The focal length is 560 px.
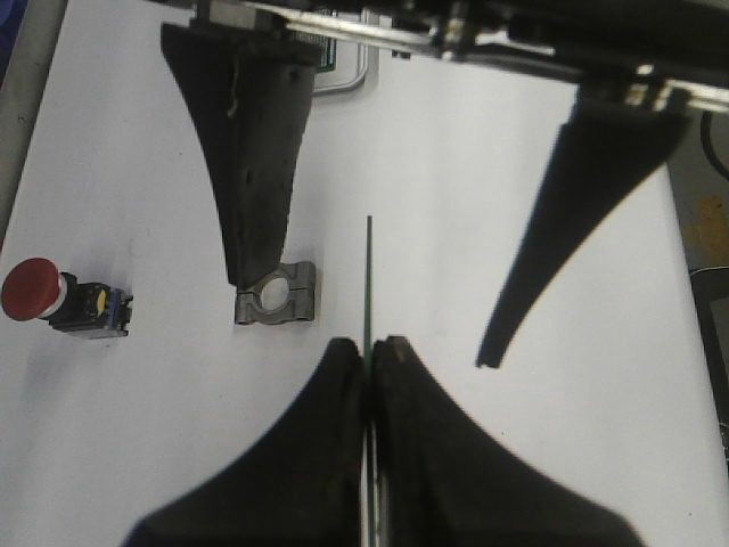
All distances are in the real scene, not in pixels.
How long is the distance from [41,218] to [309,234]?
0.764 ft

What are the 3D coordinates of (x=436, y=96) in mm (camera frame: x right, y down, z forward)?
(50, -107, 394)

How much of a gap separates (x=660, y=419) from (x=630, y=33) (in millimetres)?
237

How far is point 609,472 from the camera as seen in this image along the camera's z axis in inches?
11.22

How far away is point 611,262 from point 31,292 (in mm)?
336

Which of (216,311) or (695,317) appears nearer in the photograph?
(695,317)

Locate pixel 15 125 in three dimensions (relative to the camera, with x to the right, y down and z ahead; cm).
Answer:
(-29.8, -10.4, 47.9)

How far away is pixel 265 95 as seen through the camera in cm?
13.8

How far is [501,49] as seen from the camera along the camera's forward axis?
0.128 m

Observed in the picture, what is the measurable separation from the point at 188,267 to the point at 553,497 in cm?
36.5

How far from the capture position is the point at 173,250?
0.406 metres

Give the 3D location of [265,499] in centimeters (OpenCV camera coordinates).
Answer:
(-1.1, 2.8, 6.2)

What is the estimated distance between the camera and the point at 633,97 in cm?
10.8

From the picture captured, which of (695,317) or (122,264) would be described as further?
(122,264)

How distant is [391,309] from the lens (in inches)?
13.66

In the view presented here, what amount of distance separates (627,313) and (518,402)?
0.252 ft

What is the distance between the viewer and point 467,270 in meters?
0.342

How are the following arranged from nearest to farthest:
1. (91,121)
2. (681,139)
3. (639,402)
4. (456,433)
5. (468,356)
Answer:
1. (456,433)
2. (681,139)
3. (639,402)
4. (468,356)
5. (91,121)

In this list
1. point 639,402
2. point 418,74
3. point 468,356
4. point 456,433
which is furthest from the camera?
point 418,74

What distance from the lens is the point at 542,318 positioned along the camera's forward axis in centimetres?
32.0

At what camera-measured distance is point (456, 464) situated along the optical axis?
7.1 cm

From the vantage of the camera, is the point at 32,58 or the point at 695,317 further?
the point at 32,58

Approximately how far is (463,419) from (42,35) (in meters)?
0.572
